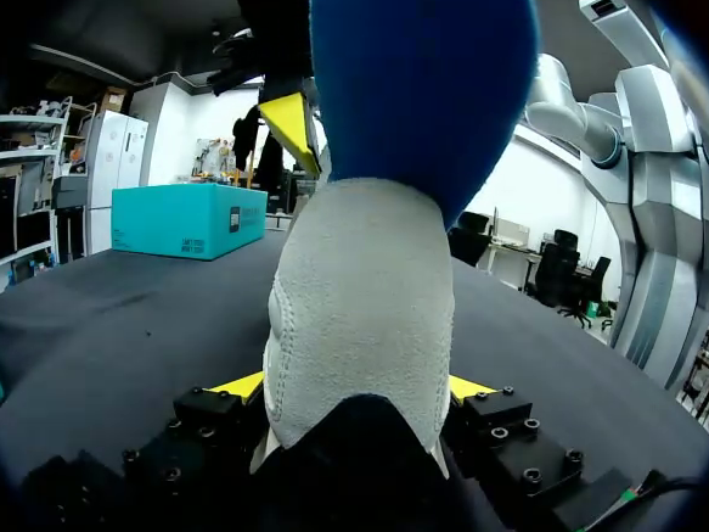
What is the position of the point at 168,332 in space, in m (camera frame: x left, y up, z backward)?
(0.163, -0.056, -0.176)

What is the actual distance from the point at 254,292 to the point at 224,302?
5.0cm

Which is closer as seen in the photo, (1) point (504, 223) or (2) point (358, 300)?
(2) point (358, 300)

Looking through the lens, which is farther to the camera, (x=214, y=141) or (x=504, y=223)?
(x=504, y=223)

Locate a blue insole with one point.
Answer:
[418,78]

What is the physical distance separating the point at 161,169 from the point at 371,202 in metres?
3.765

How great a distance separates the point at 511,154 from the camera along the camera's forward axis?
3.052 metres

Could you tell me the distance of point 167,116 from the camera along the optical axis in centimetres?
229.5

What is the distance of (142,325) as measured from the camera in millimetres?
173

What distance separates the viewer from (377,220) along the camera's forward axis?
2.87 inches

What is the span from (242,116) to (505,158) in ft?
12.313

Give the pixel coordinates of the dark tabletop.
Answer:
[116,332]

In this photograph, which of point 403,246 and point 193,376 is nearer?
point 403,246

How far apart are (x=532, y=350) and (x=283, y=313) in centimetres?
29.2

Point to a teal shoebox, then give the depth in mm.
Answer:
(189, 218), 391 mm

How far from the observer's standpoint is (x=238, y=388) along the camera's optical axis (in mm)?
82

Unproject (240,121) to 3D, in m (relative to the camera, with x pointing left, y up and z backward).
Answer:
(1.174, 1.508, -2.162)

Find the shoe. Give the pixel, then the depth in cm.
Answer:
(358, 309), 6.5 cm

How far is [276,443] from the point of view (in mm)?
63

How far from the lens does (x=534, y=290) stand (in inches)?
90.05

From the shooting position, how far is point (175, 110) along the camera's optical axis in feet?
7.968
